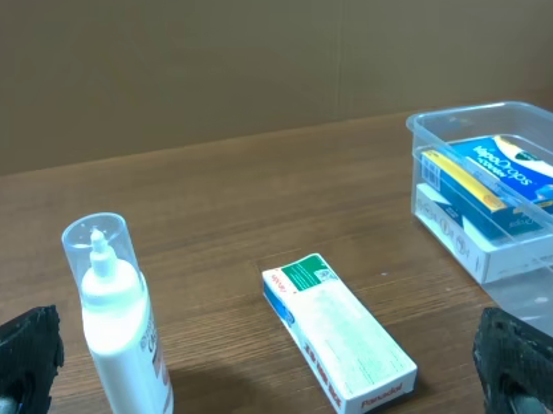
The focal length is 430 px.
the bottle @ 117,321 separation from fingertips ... 12.8 centimetres
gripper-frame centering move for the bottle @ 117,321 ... 6.9 centimetres left, 7.5 centimetres down
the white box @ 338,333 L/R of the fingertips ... right
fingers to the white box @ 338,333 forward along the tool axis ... 13.3 centimetres
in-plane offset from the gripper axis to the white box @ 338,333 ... 4.5 centimetres right, 14.0 centimetres down
